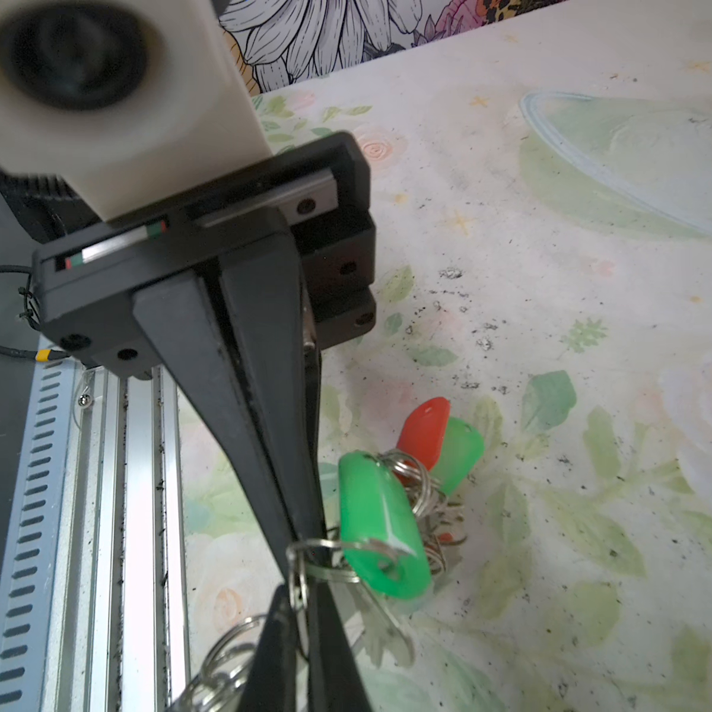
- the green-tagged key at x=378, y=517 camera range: 99 millimetres
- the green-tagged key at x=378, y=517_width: 19 millimetres
